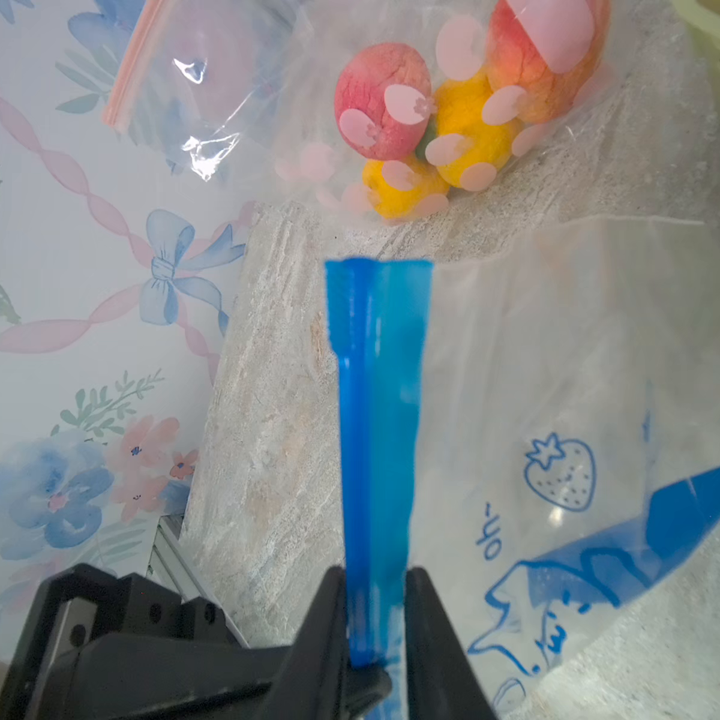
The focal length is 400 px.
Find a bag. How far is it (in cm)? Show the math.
Location: (351, 106)
Endpoints: (105, 111), (590, 111)
Span in pixels = 590 - 105 = 485 px
True span ≈ 29.6 cm
Depth = focal length * true span / span in pixels = 400 * 29.6 / 485 = 24.4 cm
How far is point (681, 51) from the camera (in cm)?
23.0
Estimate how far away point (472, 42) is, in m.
0.200
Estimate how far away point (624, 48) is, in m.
0.251
